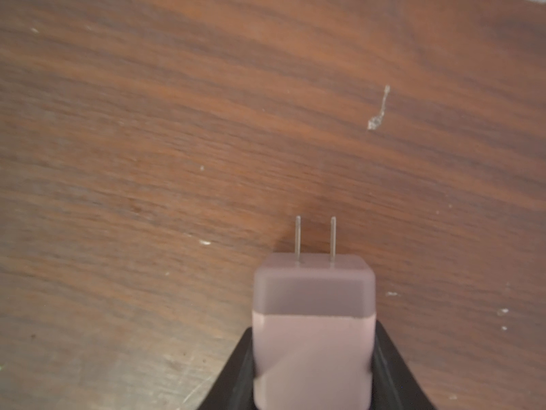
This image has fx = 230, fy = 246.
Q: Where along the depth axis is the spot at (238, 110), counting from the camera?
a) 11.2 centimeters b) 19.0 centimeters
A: a
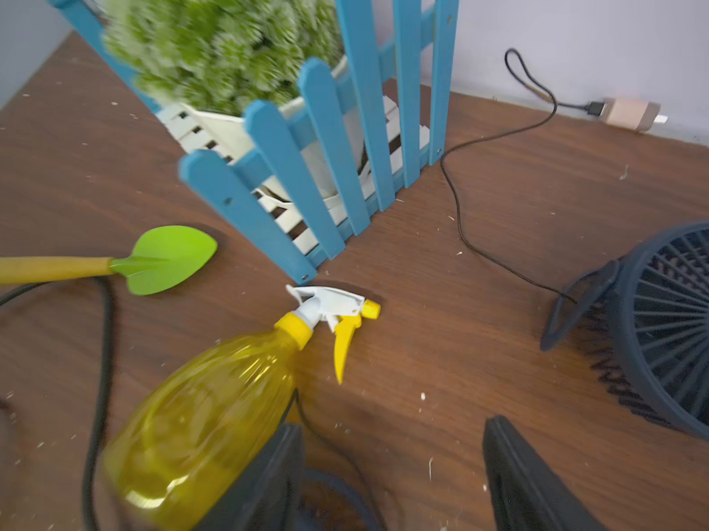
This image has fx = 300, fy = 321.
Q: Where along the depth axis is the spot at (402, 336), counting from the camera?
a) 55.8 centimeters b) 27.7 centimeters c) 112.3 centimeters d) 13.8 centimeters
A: b
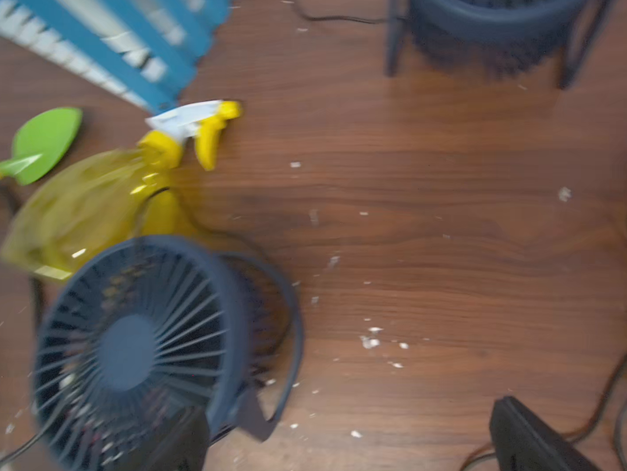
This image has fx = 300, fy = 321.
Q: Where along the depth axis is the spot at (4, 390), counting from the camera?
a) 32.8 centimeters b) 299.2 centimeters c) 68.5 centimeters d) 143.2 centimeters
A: a
